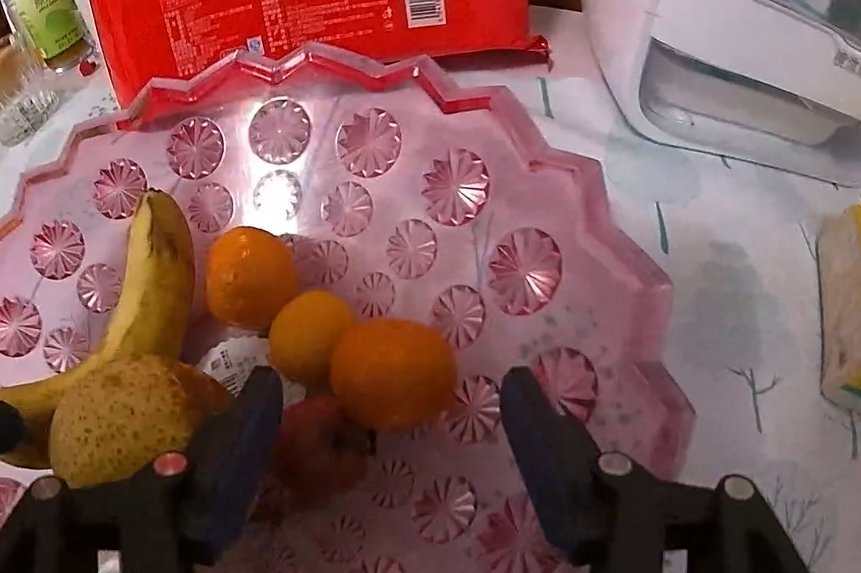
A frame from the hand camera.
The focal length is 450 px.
> Find the true width of the orange at pixel <395, 373>.
About 1.5 inches
> closer to camera: the orange at pixel <395, 373> or the banana?
The orange
> The banana at pixel <149, 320> and the orange at pixel <395, 373>: distance?
About 3.9 inches
